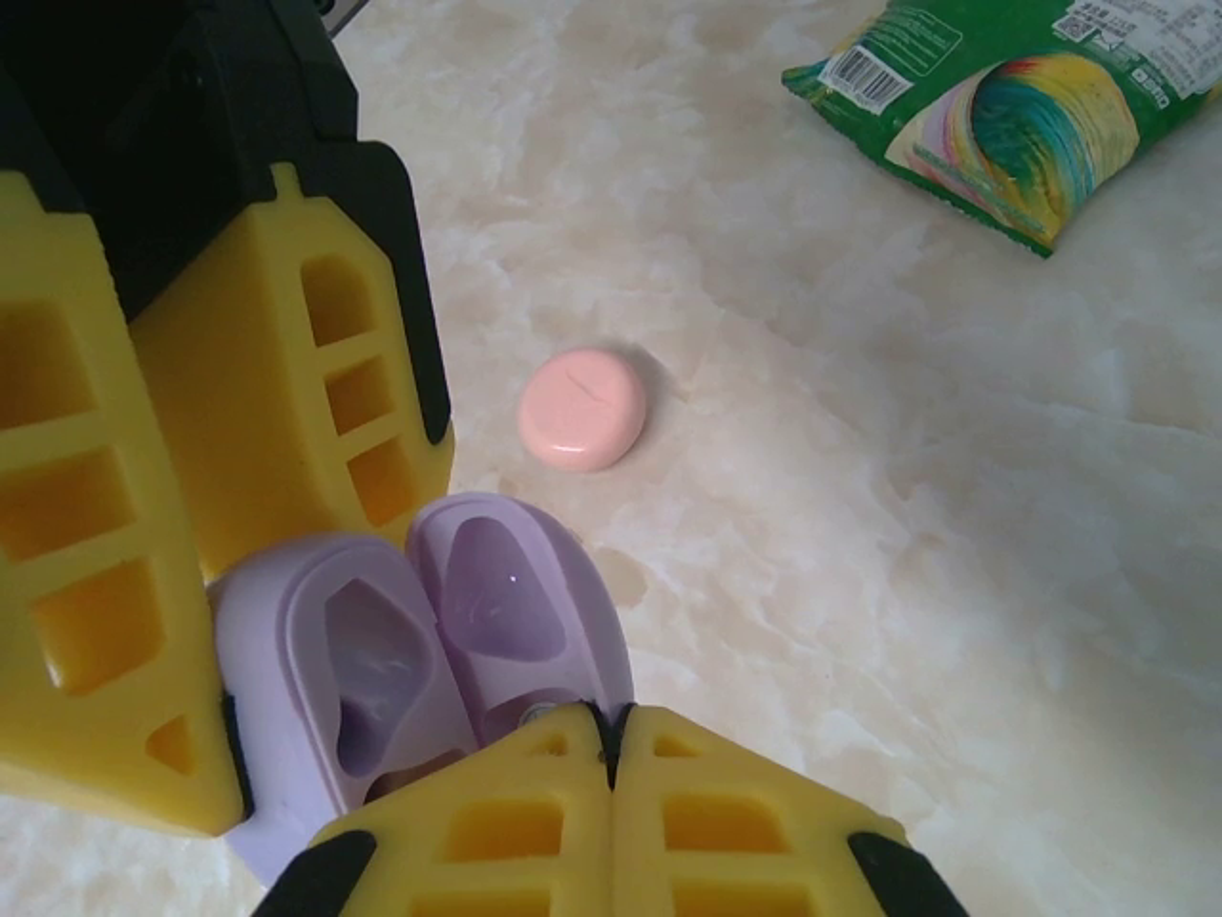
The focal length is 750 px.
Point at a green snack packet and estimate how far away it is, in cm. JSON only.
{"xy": [1012, 115], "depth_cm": 26.4}
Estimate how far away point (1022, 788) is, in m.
0.207
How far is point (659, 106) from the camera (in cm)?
35.6
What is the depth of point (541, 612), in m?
0.089
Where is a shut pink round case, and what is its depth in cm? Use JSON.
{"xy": [585, 407], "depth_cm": 27.4}
